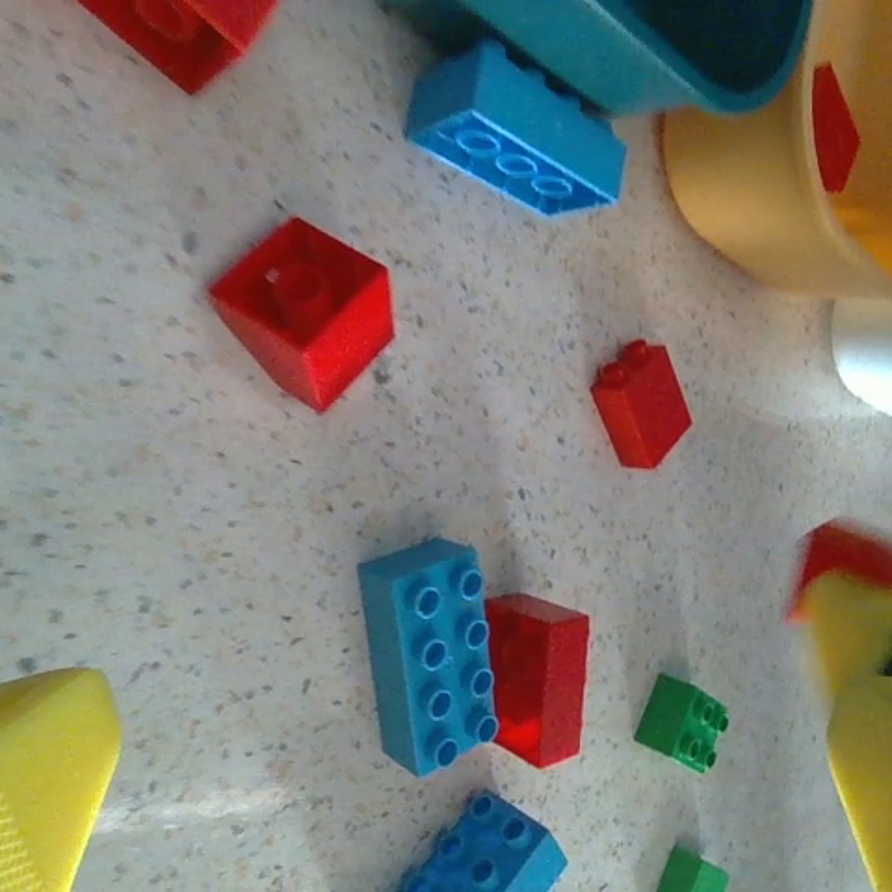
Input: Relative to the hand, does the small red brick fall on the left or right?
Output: right
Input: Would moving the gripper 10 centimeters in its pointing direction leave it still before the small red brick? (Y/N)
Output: Y
